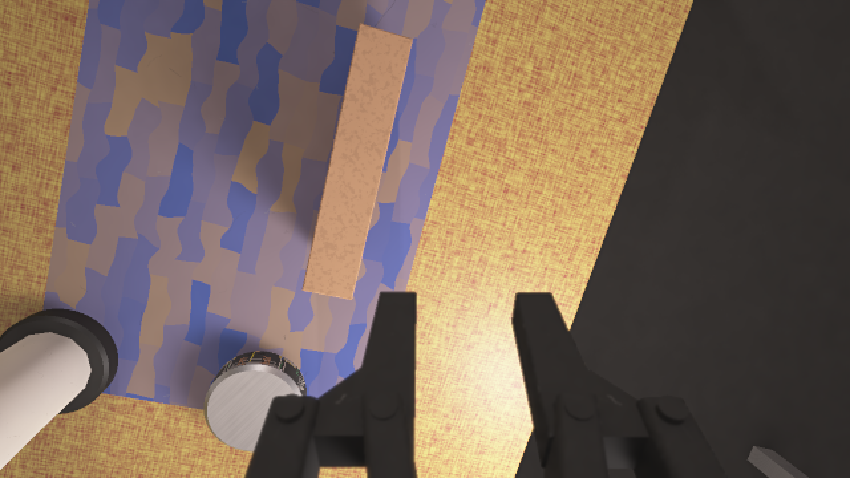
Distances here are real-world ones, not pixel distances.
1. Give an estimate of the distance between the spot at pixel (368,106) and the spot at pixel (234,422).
30 centimeters
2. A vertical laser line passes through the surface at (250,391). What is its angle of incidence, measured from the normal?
0 deg
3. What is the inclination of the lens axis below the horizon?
76 deg
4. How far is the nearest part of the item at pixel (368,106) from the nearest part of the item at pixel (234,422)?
10 centimeters
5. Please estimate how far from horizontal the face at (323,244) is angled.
0 deg
